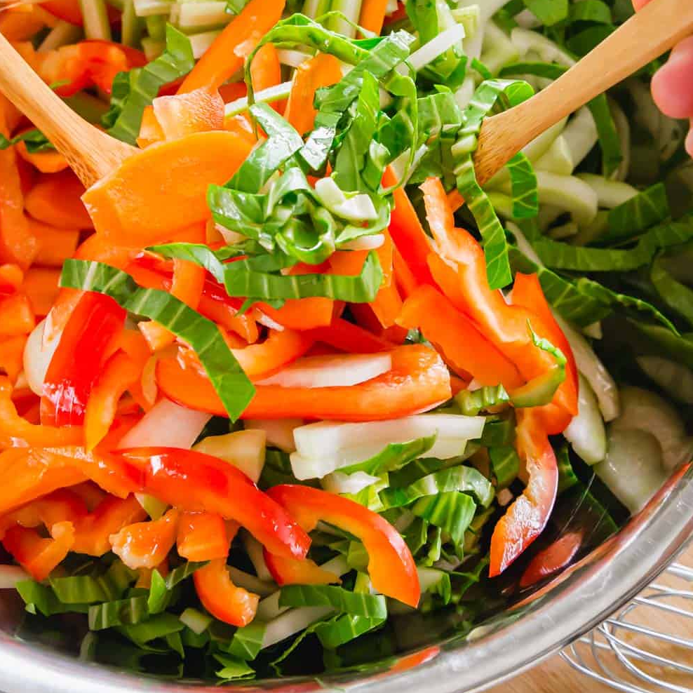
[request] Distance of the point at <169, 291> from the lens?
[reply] approx. 42.1cm
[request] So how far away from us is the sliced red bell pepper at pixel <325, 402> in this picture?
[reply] approx. 42.4cm
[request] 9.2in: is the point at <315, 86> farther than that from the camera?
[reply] yes
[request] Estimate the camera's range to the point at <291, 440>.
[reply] approx. 43.5cm
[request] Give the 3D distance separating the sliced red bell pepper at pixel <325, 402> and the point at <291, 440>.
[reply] approx. 2.0cm
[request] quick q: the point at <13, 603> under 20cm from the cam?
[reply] no
